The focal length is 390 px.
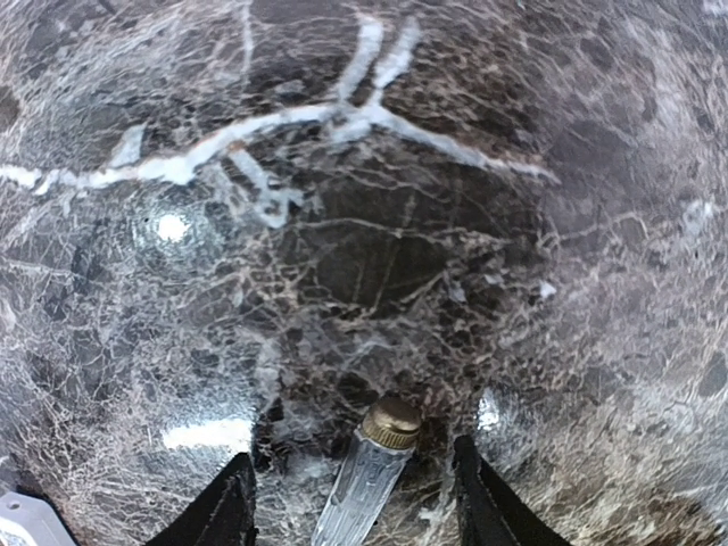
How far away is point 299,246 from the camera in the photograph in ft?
0.28

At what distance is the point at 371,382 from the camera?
92 mm

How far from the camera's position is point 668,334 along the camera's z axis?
86 millimetres

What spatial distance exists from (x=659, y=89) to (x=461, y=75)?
0.192 ft

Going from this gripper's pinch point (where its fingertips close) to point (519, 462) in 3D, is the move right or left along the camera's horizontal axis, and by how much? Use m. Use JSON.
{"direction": "right", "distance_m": 0.046}

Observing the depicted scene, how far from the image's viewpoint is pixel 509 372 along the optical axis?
0.294 feet

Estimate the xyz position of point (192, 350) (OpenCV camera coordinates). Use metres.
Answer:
(-0.041, 0.020, 0.093)

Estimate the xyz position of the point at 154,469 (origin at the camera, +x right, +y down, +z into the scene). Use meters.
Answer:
(-0.063, 0.061, 0.101)

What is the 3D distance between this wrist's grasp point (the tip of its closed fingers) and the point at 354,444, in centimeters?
0.8

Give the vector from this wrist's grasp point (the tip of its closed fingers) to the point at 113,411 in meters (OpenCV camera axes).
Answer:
(-0.073, -0.010, 0.005)

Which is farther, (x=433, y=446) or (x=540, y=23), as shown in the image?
(x=433, y=446)

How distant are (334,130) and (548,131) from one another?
0.05m

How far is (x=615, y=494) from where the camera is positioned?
0.315 ft

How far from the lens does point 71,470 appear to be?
0.345ft

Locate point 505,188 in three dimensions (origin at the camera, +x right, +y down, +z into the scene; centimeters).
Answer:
(3.4, -1.9, 8.2)

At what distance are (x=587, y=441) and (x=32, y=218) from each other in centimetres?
17.8

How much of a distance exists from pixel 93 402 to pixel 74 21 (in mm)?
117

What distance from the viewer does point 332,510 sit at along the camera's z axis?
99 mm

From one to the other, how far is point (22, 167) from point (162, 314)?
6.8 cm

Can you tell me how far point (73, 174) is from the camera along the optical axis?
86 mm

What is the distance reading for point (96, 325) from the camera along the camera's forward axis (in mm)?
93

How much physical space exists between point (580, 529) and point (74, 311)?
0.584 feet

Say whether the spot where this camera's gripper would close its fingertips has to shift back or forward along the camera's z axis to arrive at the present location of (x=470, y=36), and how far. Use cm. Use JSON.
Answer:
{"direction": "back", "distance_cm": 1.7}
